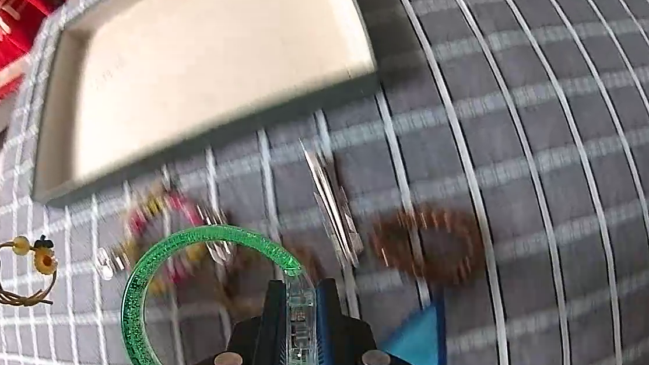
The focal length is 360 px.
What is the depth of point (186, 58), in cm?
25.8
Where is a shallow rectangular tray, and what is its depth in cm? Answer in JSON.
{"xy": [247, 33], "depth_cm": 24.5}
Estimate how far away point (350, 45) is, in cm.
21.9
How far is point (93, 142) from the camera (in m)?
0.272
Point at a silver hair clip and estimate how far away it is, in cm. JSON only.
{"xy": [331, 196], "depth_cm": 20.3}
